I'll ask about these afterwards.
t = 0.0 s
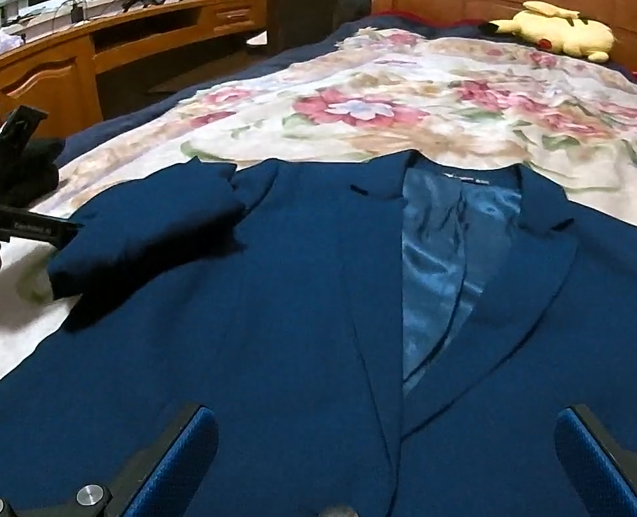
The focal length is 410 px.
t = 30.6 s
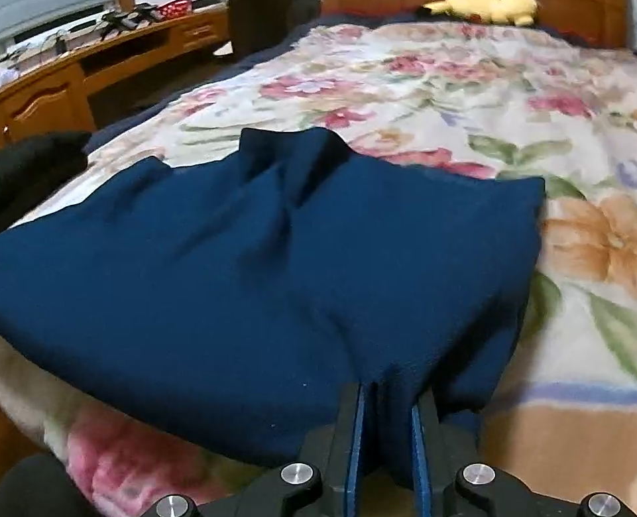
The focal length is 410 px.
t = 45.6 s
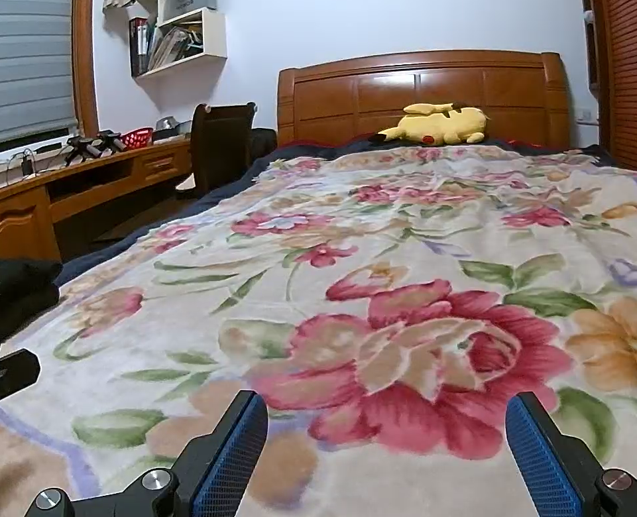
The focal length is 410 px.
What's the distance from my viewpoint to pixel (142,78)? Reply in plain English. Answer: About 214 cm.
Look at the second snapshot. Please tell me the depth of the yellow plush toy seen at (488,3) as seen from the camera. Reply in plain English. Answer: 137 cm, roughly.
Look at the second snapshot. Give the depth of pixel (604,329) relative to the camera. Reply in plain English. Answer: The depth is 20 cm.
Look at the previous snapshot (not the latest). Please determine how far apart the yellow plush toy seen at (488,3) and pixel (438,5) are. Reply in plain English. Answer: ~21 cm
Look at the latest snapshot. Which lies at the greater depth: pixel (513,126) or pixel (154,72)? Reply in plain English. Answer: The farther one is pixel (154,72).
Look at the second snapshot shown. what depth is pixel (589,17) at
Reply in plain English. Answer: 129 cm or so.
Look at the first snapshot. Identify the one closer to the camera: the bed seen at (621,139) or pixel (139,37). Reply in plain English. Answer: The bed seen at (621,139) is closest.
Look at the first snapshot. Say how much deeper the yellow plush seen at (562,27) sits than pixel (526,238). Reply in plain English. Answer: Something like 86 cm.
